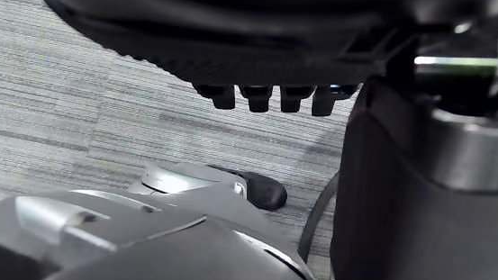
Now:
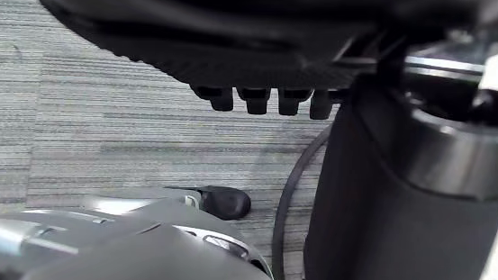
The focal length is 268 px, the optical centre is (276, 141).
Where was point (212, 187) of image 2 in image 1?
[253, 174]
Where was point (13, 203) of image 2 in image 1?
[77, 150]
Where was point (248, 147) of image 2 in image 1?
[295, 142]
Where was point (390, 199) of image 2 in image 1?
on the gripper
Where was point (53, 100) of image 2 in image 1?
[126, 63]
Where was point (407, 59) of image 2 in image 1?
moved
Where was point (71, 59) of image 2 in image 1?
hidden
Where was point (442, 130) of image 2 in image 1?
moved
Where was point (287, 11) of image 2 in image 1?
on the gripper
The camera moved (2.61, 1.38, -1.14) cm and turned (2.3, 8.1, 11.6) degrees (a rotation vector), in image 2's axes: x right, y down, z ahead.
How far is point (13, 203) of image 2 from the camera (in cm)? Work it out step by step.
Match in image 1: (77, 150)
Lens distortion: small
With the camera's turn undone = (77, 150) rotated by (-2.3, -8.1, -11.6) degrees = (18, 212)
Parallax in y = 212 − 203 = 9 px, too small to triangulate
Estimated depth ≈ 54.7 cm
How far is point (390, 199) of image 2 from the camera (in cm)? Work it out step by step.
Match in image 1: it moves with the camera, so can't triangulate
Estimated depth ≈ 5.3 cm
